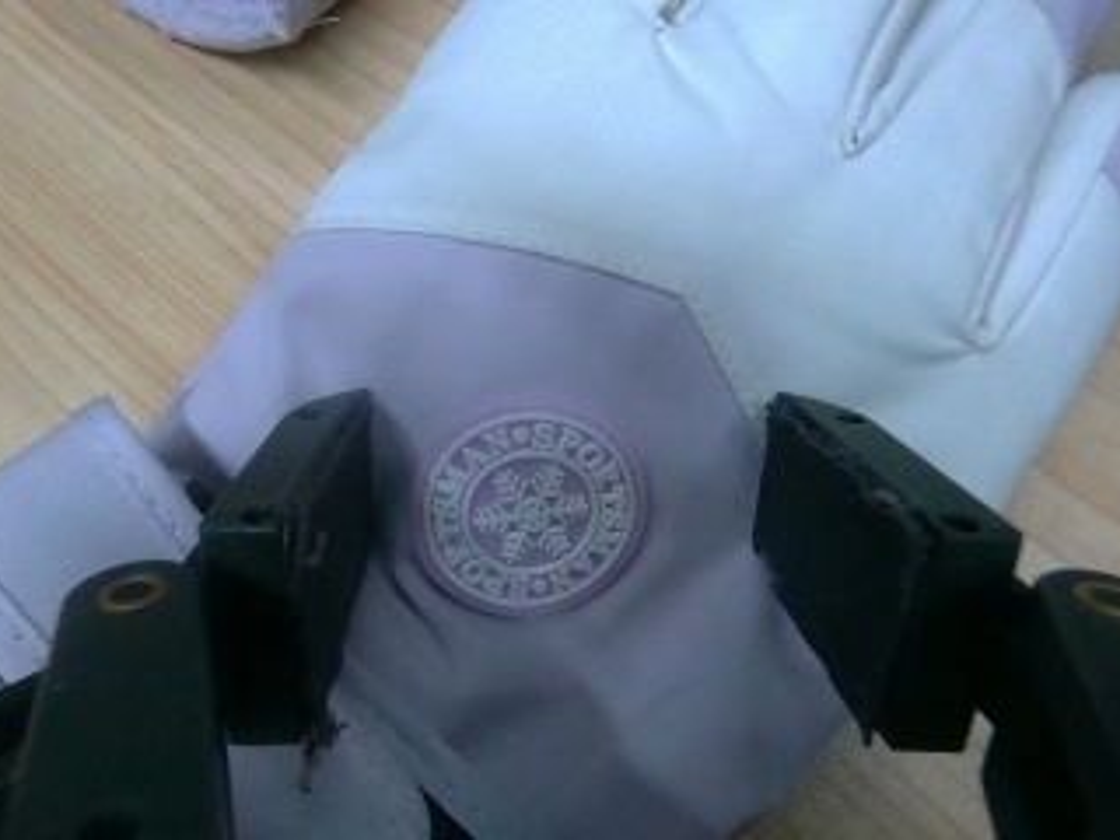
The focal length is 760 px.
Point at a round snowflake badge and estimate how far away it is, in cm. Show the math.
Position in the image: (533, 498)
Opposite edges: (425, 512), (638, 512)
Apparent size = 638 − 425 = 213 px
Real size ≈ 2.5 cm
Depth = focal length × real size / apparent size = 760 × 2.5 / 213 = 8.9 cm
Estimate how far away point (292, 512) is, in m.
0.066
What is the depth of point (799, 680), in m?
0.095
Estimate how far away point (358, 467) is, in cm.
8.6
